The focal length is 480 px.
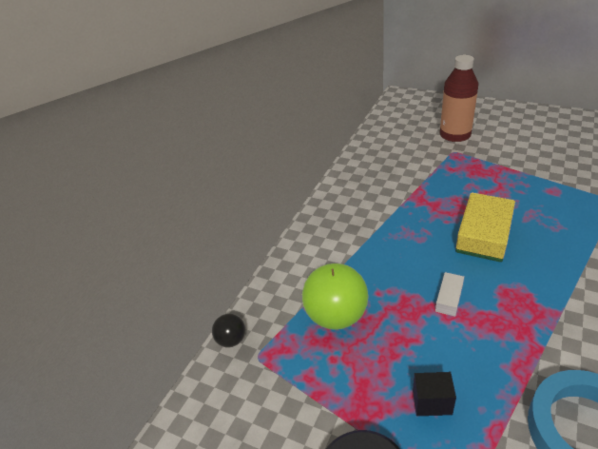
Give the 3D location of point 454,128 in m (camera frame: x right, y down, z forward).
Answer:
(0.279, -0.171, 0.838)

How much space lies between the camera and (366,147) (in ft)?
2.856

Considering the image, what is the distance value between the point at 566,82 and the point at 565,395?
0.644 meters

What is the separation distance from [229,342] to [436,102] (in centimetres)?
67.6

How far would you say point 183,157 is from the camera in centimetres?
225.3

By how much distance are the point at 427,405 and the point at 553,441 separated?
0.383ft

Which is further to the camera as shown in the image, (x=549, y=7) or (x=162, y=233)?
(x=162, y=233)

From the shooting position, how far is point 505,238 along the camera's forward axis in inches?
23.98

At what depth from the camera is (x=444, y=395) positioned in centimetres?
46.0

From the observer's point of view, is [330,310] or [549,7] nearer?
[330,310]

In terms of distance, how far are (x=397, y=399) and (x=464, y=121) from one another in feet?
1.724

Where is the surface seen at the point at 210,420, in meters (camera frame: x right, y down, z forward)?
(-0.094, 0.209, 0.510)

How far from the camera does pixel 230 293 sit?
1.586 m

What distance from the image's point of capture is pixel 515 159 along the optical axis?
0.795 m

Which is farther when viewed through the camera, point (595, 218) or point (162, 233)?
point (162, 233)

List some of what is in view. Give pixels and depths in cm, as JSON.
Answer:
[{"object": "bottle", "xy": [459, 101], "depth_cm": 80.1}, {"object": "sponge", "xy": [485, 226], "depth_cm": 62.9}, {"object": "block", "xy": [434, 394], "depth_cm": 46.2}]

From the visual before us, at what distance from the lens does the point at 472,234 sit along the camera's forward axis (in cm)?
62.1

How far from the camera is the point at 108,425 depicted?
1.286 metres
